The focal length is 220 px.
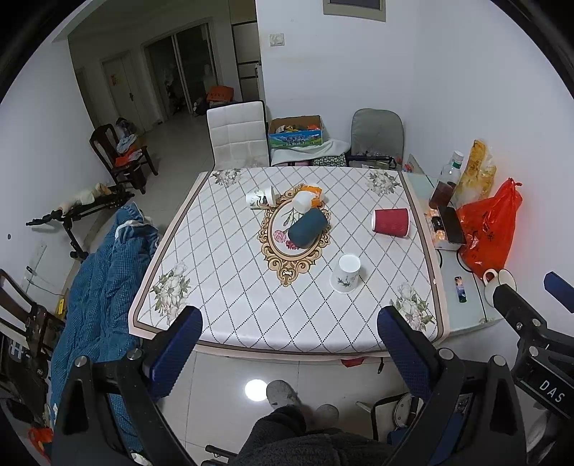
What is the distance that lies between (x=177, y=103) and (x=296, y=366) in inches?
219.26

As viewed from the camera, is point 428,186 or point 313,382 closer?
point 428,186

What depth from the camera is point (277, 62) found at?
3.493 ft

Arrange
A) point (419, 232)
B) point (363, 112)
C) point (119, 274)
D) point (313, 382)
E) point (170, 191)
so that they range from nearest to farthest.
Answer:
point (419, 232)
point (119, 274)
point (313, 382)
point (363, 112)
point (170, 191)

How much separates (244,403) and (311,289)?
866 mm

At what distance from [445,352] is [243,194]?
800mm

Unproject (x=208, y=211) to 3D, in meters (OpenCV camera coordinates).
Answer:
(-0.287, -0.115, 0.753)

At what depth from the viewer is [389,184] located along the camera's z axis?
796mm

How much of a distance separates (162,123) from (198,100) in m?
1.09

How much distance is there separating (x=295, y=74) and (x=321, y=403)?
1961 millimetres

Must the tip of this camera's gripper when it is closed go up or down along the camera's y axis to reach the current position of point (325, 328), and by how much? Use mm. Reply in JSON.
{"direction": "down", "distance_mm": 166}

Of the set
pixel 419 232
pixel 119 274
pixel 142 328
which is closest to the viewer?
pixel 142 328

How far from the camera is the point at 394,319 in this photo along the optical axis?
0.10 metres

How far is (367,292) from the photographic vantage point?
0.53 meters

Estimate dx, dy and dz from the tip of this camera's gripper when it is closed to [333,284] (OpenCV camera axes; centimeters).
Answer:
(11.4, 7.0, 40.8)

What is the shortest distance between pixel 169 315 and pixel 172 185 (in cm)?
210.3

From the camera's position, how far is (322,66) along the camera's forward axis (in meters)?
1.07

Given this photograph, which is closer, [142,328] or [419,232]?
[142,328]

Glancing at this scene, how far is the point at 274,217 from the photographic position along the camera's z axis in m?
0.71

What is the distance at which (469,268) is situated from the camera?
0.54 m

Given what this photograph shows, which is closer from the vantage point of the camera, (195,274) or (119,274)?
(195,274)

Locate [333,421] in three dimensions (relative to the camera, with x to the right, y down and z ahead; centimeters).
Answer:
(22.8, 90.6, 82.5)

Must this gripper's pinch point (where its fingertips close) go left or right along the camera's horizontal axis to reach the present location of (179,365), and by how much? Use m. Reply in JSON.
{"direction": "left", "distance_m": 0.051}

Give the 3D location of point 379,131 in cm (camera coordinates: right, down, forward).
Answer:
(64.6, -79.4, 131.4)

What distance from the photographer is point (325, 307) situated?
515 mm

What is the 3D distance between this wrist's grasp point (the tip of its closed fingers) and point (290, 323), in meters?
0.40

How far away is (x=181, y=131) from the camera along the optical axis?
3.24 m
